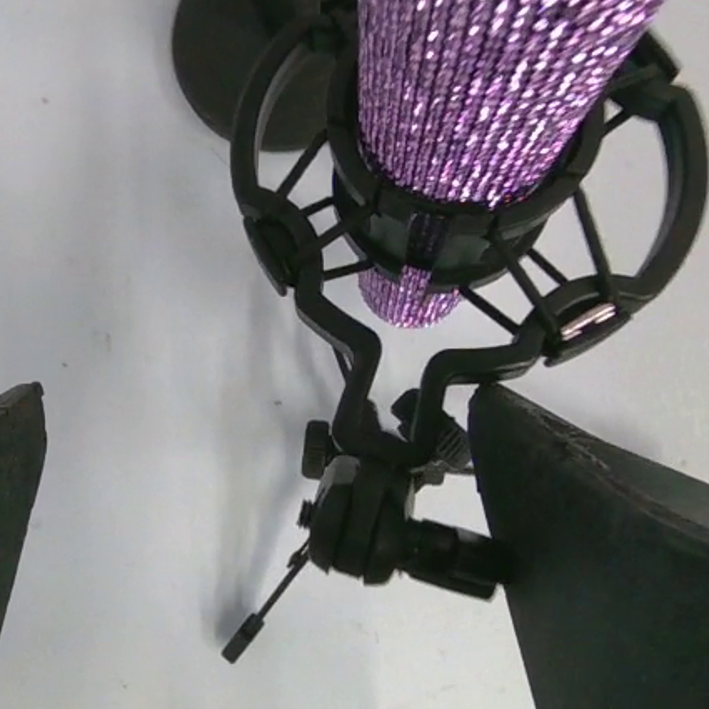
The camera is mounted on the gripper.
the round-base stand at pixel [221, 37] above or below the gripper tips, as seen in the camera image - above
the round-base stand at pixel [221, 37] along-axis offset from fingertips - 228 mm
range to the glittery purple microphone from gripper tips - 86 mm
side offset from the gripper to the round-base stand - left 18 mm
